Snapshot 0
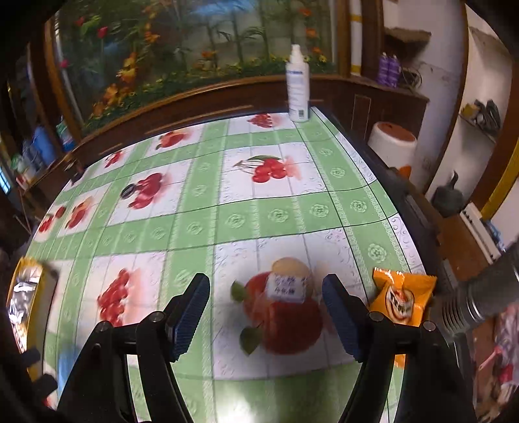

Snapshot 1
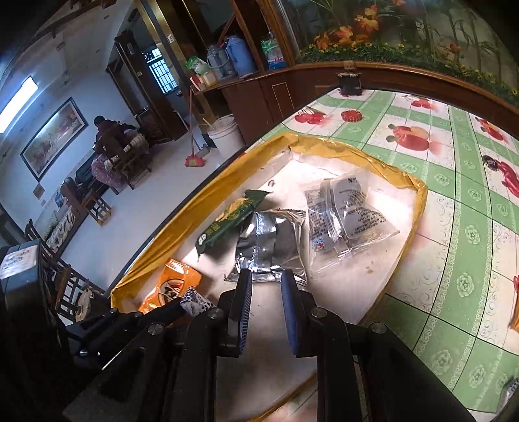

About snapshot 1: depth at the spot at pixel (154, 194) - 208.7 centimetres
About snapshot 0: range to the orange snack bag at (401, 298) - 13.9 centimetres
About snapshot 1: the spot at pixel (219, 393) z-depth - 11.6 centimetres
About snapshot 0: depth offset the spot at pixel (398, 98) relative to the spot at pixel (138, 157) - 43.5 centimetres
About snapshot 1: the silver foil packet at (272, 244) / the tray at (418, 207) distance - 12.9 centimetres
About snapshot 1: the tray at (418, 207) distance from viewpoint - 12.7 centimetres
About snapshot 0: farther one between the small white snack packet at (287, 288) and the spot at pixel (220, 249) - the spot at pixel (220, 249)
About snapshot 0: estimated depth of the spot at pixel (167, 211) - 25.3 centimetres
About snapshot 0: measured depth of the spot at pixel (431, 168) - 97.7 centimetres
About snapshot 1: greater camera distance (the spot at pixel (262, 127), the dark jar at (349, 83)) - the spot at pixel (262, 127)
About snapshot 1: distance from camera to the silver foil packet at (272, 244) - 16.7 centimetres
